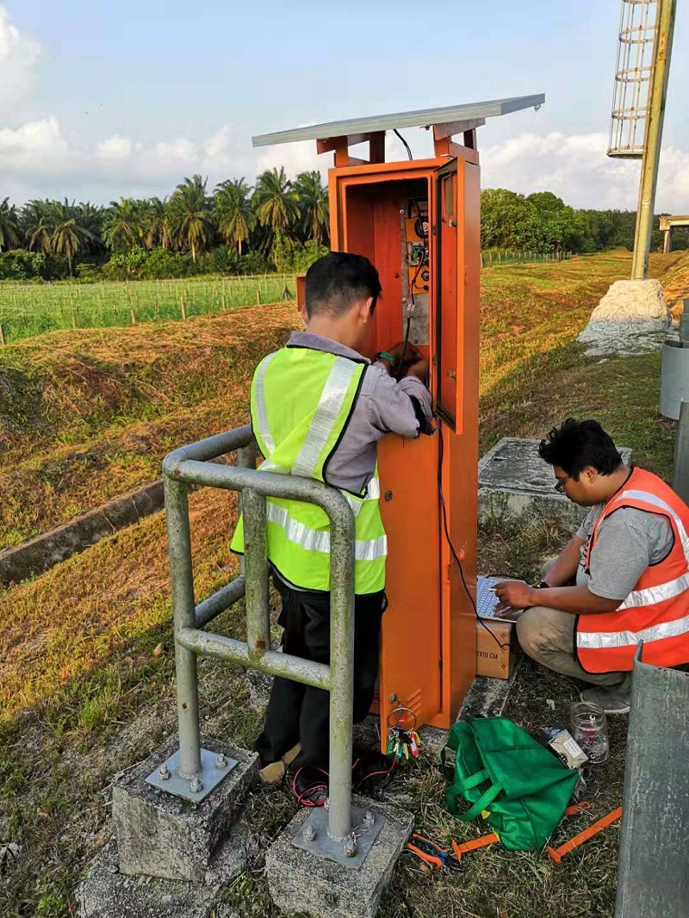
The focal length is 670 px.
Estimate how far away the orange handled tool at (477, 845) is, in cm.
248.8
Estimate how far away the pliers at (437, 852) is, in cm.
244.9
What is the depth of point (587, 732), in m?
2.908
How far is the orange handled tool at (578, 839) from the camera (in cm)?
251.0
